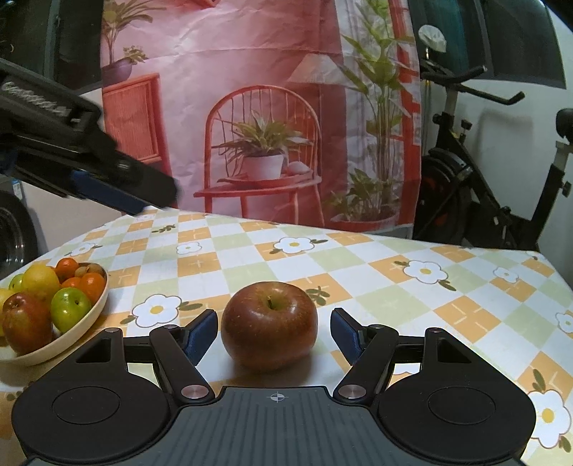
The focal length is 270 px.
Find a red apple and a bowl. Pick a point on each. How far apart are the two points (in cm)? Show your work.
Red apple: at (269, 322), depth ≈ 15.3 cm
Bowl: at (54, 348), depth ≈ 15.9 cm
Gap across the image ≈ 19.0 cm
Depth gap = 15.9 - 15.3 = 0.6 cm
Straight-line distance = √(gap across the image² + depth gap²) = √(19.0² + 0.6²) = 19.0 cm
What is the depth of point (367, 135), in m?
0.92
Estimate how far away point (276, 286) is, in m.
0.17
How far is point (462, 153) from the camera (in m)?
0.87
